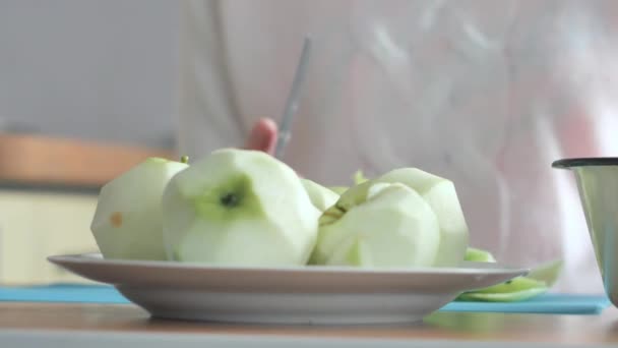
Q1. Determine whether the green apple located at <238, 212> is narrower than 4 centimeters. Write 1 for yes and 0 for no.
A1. 0

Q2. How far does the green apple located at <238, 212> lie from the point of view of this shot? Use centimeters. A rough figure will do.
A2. 80 centimeters

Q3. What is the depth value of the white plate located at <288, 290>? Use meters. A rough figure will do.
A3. 0.80 meters

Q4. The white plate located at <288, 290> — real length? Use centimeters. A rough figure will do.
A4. 24 centimeters

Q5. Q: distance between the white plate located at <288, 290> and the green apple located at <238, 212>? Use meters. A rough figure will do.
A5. 0.05 meters

